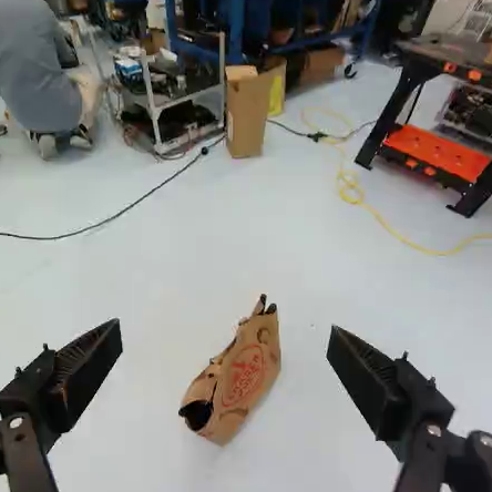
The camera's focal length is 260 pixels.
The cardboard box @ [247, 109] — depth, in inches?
58.7 inches
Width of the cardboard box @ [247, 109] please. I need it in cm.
23.1 centimetres
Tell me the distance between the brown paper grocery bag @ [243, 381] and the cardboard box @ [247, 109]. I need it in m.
1.440 metres
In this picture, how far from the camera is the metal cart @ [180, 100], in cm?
148.0 centimetres
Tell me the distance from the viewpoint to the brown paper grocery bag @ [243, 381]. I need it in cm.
73.9 centimetres
